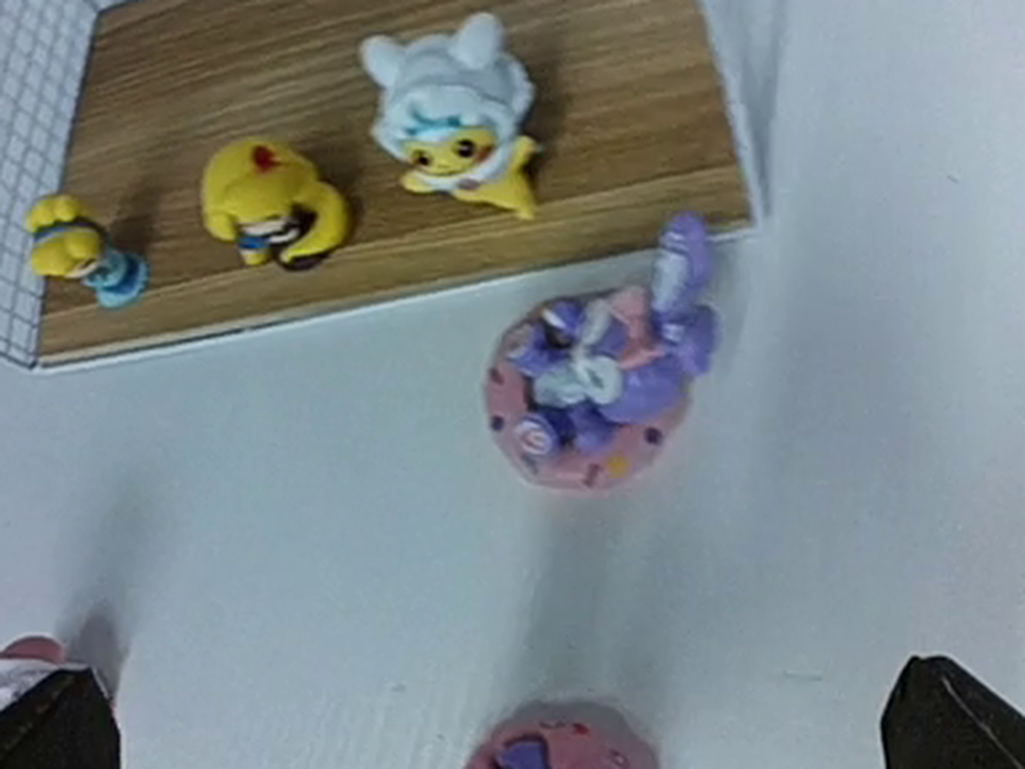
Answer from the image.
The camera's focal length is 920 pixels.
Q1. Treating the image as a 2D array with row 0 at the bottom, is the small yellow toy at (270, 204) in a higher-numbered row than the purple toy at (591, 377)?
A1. Yes

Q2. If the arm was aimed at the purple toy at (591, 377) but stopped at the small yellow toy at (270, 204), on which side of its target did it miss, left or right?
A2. Left

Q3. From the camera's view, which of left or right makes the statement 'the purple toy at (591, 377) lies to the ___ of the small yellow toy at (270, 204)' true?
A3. Right

